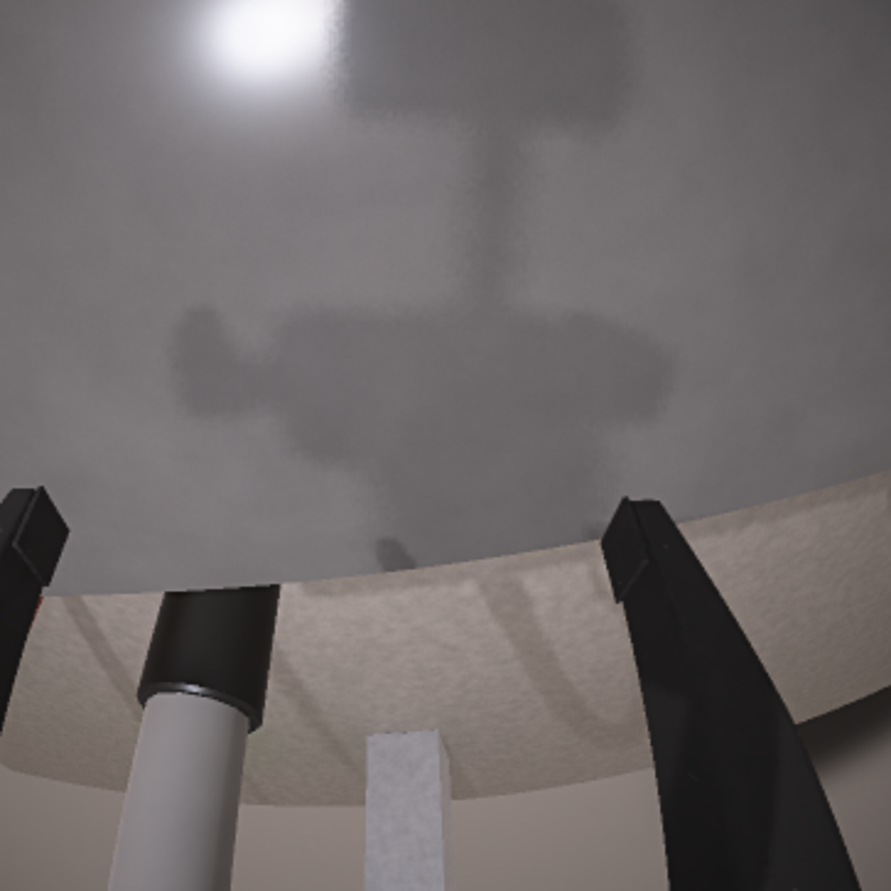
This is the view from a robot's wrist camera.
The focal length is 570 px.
- Relative to where the hand is now, is the spot at pixel 823,128 left or right?
= right
- Relative to where the hand is now, is the spot at pixel 531,315 left or right?
= right
- Relative to where the hand is now, is the spot at pixel 494,1 left or right?
= right
- If the end effector travels 15 centimetres straight along where it's pointed, does it stop short of the spot at pixel 823,128? Yes or no?
= No
